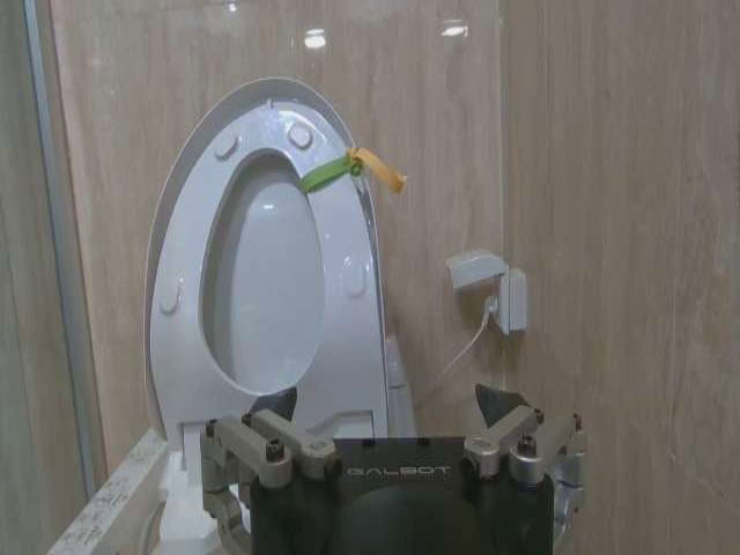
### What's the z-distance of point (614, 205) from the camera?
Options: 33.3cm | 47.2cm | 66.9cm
47.2cm

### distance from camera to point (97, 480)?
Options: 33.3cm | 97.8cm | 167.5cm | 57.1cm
97.8cm

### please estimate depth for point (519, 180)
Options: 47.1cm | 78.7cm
78.7cm

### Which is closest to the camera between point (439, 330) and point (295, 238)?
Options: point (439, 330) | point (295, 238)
point (295, 238)

